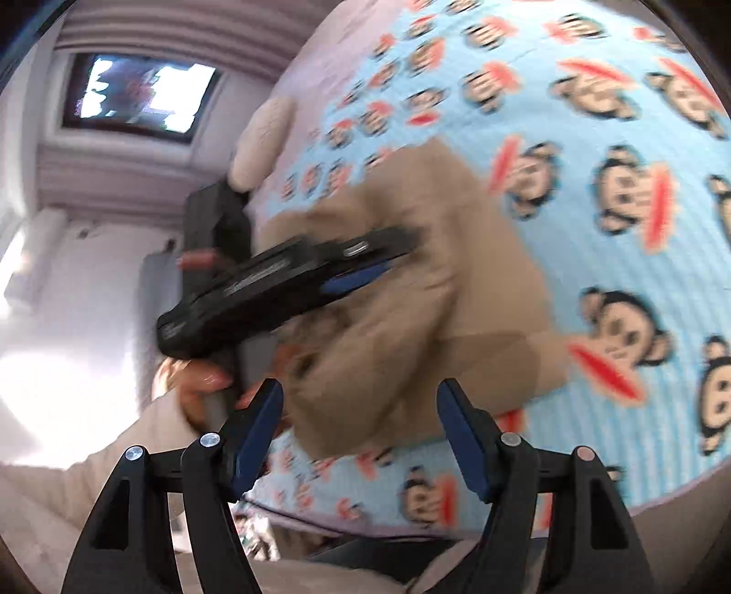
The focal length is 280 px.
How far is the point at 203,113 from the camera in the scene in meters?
1.464

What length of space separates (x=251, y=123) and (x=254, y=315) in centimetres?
111.8

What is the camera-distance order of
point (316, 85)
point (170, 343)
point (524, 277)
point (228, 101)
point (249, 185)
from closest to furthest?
point (170, 343) → point (524, 277) → point (316, 85) → point (249, 185) → point (228, 101)

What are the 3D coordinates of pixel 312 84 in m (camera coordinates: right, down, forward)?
(-0.145, -0.736, 0.679)

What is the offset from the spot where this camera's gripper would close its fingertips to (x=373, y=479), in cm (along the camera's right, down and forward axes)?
(1.8, 16.4, 16.6)

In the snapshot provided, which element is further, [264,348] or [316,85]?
[316,85]

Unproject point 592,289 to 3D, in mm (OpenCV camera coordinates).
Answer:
(177, -17, 156)

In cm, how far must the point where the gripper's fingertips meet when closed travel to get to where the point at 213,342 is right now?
9.4

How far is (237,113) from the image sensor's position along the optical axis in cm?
154.0

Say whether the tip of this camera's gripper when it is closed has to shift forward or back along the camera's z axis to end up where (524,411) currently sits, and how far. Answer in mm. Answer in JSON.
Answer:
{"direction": "forward", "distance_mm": 51}

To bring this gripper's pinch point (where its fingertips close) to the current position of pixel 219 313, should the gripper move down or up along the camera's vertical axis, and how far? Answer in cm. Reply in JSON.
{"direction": "up", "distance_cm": 3.6}

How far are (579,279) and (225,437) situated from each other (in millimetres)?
241

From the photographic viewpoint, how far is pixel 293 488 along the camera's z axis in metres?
0.455

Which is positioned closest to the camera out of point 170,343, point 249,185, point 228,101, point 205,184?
point 170,343

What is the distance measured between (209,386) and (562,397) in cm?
25.2

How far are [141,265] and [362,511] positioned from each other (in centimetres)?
222.7

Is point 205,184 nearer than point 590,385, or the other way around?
point 590,385

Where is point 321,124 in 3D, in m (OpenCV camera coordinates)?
(-0.088, -0.459, 0.570)

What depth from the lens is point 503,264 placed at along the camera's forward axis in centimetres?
19.5

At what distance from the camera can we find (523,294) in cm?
18.1

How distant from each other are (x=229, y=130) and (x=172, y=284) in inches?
48.62

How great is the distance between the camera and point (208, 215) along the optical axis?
15.5 centimetres

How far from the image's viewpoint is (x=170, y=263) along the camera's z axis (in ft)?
5.750

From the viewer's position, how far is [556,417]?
160 mm

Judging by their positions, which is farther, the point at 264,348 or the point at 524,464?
the point at 264,348

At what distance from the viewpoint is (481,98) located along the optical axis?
23.1 centimetres

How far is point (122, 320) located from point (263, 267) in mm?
2170
